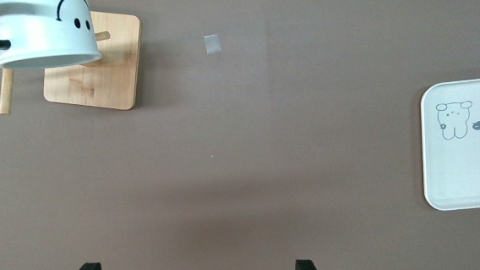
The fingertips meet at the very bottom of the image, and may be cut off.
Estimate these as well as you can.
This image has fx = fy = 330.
What lateral correction lines the TCP up with the cup at pixel <37, 13>, in centimetres? Answer: left: 15.1
Estimate how much forward motion is left before the fingertips draw even with the cup at pixel <37, 13>. Use centimetres. Just the number. Answer: 13.6
